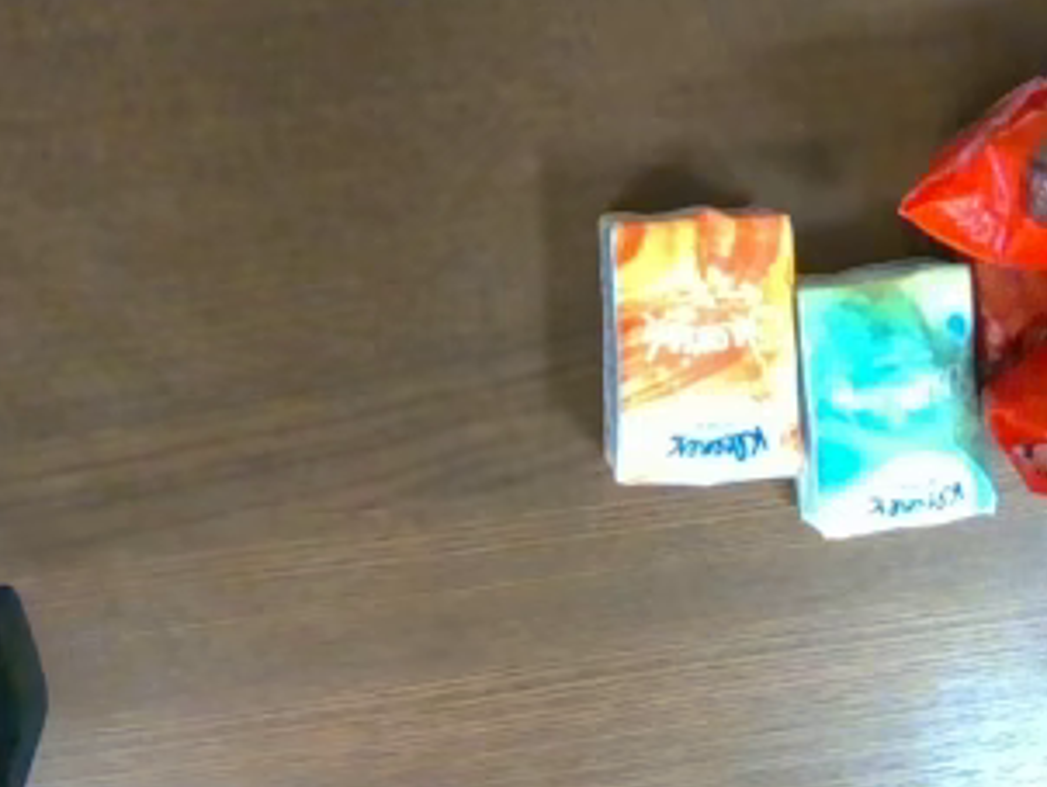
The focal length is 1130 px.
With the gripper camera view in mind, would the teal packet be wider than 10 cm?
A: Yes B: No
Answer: B
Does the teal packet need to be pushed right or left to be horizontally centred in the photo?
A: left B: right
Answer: A
